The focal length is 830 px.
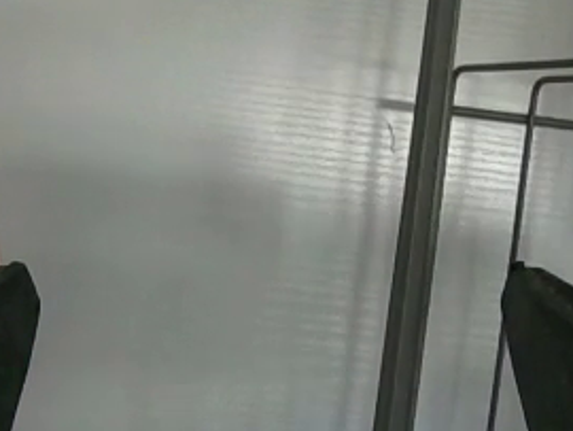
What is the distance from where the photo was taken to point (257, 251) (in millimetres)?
301

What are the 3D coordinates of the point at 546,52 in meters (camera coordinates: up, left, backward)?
(0.061, -0.098, -0.308)

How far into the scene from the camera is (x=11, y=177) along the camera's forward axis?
287 mm

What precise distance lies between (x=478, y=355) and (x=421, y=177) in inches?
2.89

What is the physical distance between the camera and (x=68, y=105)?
0.941 feet

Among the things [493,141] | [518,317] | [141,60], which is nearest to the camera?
[518,317]

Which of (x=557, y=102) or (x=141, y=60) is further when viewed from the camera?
(x=557, y=102)

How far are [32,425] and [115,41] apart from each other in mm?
138

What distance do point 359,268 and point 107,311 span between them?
9.2cm

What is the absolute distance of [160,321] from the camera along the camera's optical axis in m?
0.299

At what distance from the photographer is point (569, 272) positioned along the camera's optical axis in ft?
1.044

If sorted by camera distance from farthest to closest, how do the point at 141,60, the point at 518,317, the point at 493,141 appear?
1. the point at 493,141
2. the point at 141,60
3. the point at 518,317

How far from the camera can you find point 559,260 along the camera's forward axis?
31.7 centimetres

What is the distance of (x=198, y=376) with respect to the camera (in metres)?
0.303

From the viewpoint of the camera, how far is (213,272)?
0.984 ft

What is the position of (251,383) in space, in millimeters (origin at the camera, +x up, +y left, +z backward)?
(-61, 13, -306)

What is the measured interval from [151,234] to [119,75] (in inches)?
2.23

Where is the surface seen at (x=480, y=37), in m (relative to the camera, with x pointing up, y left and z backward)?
(0.066, -0.072, -0.303)

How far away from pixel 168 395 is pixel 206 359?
0.061 ft

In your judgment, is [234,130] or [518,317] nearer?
[518,317]

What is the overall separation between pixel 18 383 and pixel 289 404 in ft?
0.584

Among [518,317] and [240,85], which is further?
[240,85]

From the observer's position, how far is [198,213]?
0.297 meters
